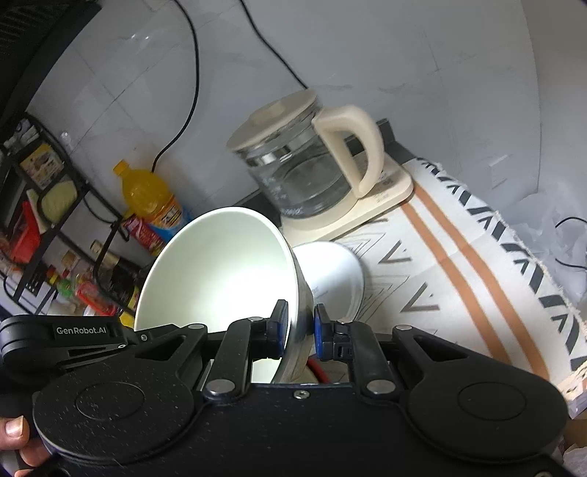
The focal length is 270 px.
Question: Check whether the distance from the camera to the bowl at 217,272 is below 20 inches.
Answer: yes

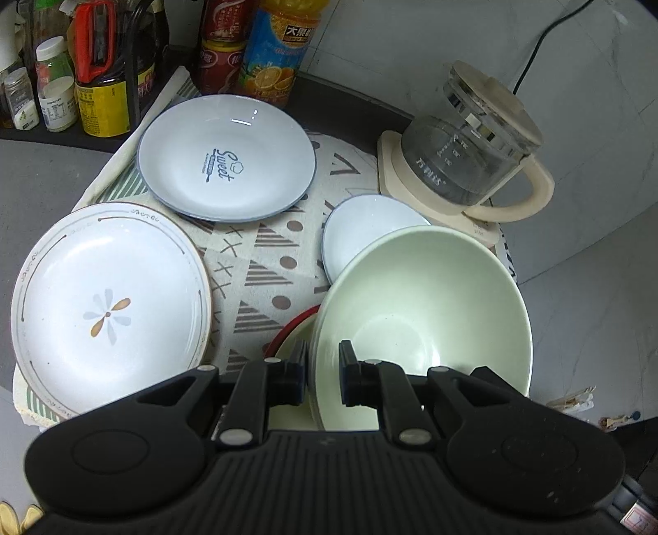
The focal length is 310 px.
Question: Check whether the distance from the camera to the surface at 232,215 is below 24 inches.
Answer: yes

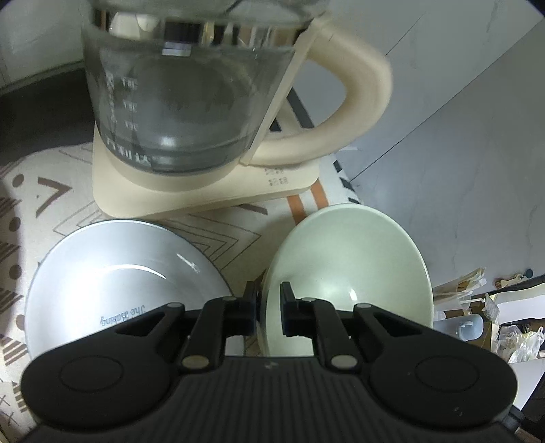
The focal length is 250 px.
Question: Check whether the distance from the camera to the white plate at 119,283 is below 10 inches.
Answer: yes

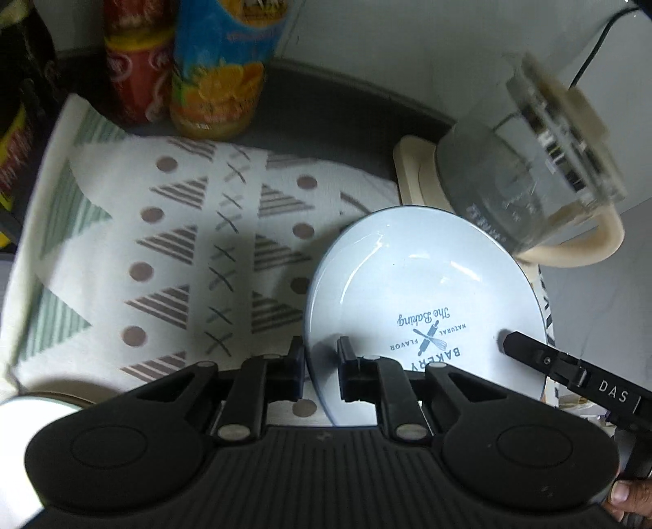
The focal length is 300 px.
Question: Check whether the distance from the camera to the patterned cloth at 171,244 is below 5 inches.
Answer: no

